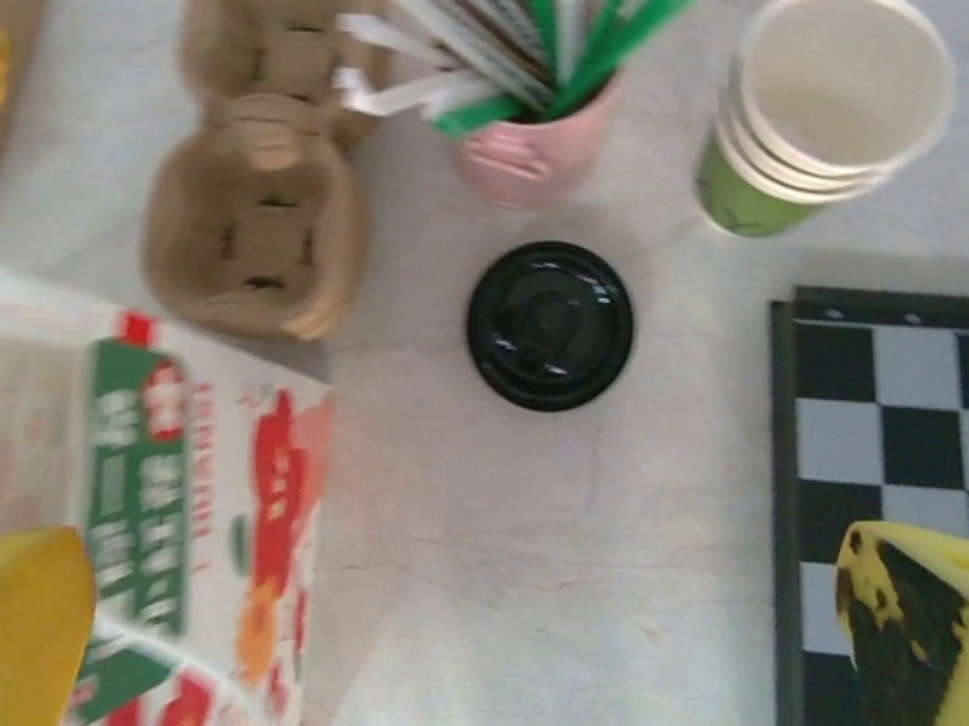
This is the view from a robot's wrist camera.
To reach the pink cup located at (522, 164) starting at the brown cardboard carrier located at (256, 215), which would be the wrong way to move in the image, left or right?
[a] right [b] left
b
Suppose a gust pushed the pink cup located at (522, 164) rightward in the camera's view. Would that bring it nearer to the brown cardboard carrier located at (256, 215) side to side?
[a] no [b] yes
a
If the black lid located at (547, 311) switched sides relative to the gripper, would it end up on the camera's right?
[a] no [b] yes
a
